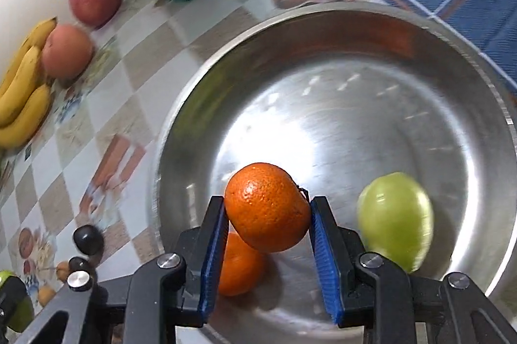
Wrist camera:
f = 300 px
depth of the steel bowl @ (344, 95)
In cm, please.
19.8
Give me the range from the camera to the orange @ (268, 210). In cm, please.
10.1
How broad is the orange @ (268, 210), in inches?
1.1
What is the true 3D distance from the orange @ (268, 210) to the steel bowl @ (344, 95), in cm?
12.2
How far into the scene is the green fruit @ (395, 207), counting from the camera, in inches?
5.1
